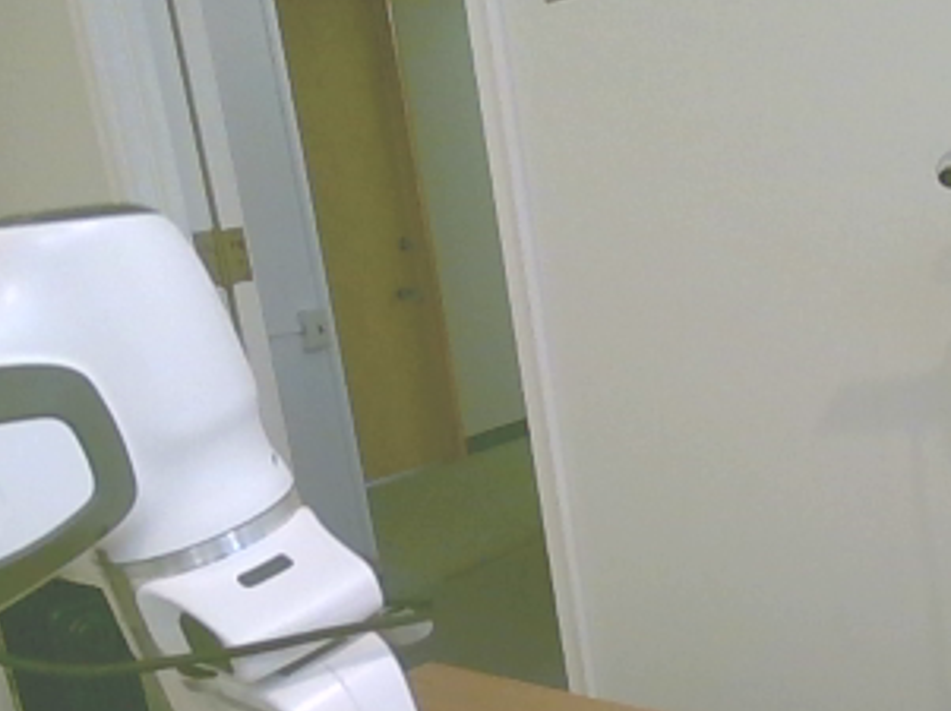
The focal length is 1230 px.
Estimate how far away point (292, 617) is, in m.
0.478
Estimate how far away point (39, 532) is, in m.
0.438
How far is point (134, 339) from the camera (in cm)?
46.7
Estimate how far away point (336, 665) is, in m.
0.488
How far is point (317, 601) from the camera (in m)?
0.485
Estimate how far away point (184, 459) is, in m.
0.484
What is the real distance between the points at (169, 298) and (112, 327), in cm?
2.5
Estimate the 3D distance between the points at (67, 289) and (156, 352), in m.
0.038
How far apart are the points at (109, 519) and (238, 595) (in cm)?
6.0
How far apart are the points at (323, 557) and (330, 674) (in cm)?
5.3
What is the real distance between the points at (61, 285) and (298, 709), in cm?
18.0
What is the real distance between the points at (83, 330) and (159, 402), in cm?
3.7
